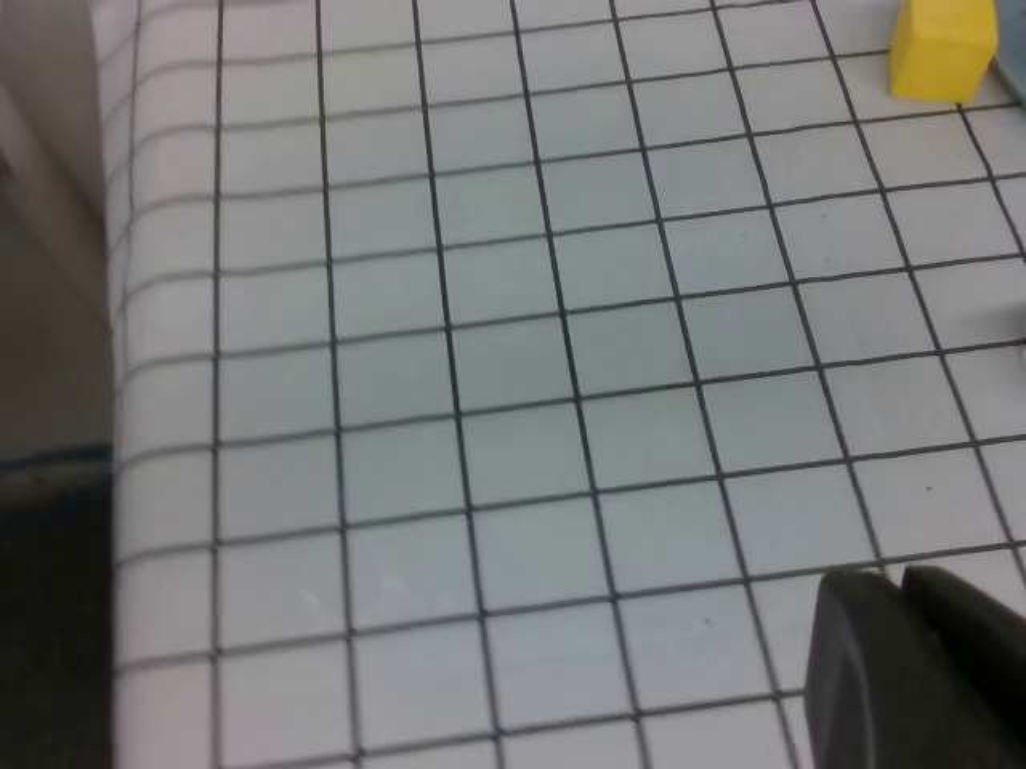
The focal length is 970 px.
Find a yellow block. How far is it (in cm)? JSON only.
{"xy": [946, 39], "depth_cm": 44.4}
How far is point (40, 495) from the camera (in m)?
1.096
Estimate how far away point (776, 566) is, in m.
0.368
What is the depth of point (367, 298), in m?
0.432
